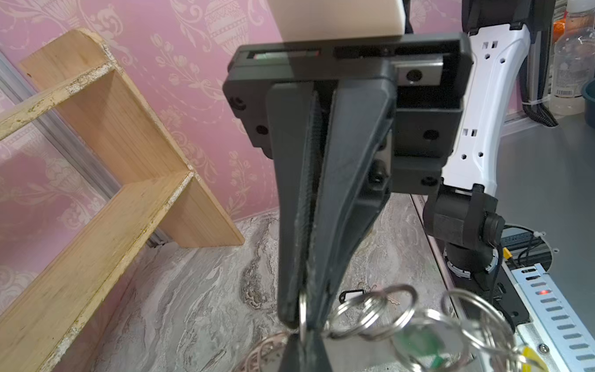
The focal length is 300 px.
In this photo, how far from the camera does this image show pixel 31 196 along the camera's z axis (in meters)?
0.638

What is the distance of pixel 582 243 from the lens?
0.407m

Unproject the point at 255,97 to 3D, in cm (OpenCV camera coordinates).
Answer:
(-1.8, -3.5, 12.6)

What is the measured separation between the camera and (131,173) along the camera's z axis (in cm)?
63.8

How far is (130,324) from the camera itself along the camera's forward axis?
2.195ft

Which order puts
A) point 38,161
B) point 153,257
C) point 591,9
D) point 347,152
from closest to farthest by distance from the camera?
point 347,152
point 591,9
point 38,161
point 153,257

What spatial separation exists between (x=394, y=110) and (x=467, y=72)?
0.106 feet

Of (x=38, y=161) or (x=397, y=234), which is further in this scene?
(x=38, y=161)

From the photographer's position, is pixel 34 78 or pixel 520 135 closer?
pixel 34 78

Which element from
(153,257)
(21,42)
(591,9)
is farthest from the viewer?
(153,257)

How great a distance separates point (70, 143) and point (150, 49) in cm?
31.4

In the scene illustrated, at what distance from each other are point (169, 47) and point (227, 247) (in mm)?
427

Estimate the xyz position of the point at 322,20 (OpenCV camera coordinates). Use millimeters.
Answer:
(10, -62, 118)

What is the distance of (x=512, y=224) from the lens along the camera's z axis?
469 mm

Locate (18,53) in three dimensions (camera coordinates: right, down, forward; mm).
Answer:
(-573, -256, 620)

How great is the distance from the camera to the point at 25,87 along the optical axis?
64.7 cm

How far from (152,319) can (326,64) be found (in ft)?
2.296

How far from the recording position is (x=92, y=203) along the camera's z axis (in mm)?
760

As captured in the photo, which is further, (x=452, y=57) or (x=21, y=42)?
(x=21, y=42)

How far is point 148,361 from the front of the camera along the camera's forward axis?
0.576 metres

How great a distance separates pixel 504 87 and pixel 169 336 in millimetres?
682

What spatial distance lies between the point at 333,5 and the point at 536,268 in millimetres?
473

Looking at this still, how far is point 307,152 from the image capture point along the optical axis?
10.4cm
